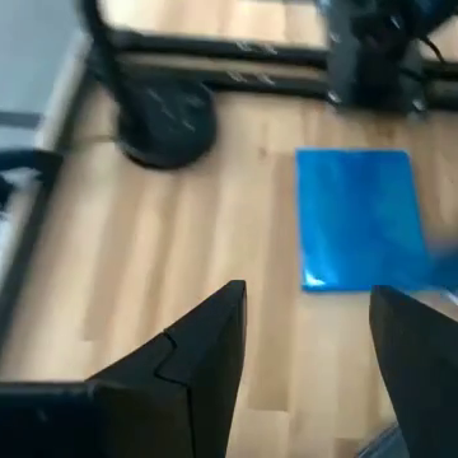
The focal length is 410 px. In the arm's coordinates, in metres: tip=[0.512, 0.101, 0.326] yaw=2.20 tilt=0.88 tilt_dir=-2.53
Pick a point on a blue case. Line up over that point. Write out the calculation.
Blue case: pixel (360, 218)
Where the gripper would land: (285, 425)
Error right in the image ≈ 0.084 m
Error up in the image ≈ 0.209 m
Image right, in the arm's axes = (cos(yaw), sin(yaw)) = (cos(2.20), sin(2.20)) = (-0.589, 0.808)
Image up, in the arm's axes = (-sin(yaw), cos(yaw)) = (-0.808, -0.589)
Move = error right · image right + error up · image up = 0.084 · (-0.589, 0.808) + 0.209 · (-0.808, -0.589) = (-0.218, -0.055) m
Goal = tip + move = (0.512, 0.101) + (-0.218, -0.055) = (0.294, 0.046) m
Length of the move = √((-0.218)² + (-0.055)²) = 0.225 m
Lined up before moving (within 0.02 m)? 0.225 ≥ 0.02, so no
